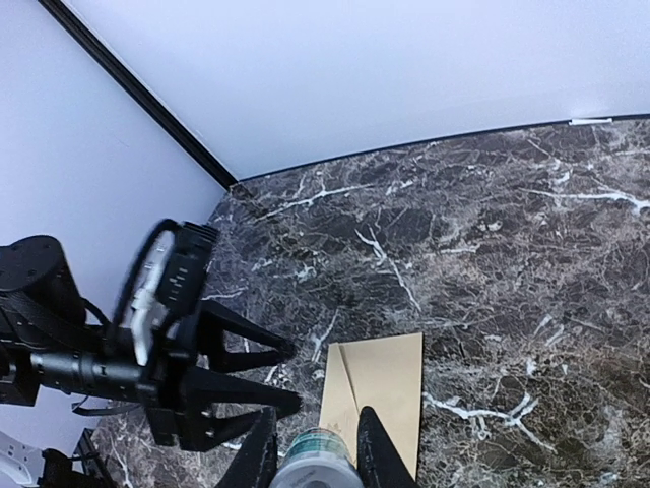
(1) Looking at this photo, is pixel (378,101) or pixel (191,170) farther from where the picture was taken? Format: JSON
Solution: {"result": "pixel (191,170)"}
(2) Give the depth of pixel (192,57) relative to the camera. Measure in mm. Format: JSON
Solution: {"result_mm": 581}
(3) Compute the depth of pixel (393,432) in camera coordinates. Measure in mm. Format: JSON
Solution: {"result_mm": 281}
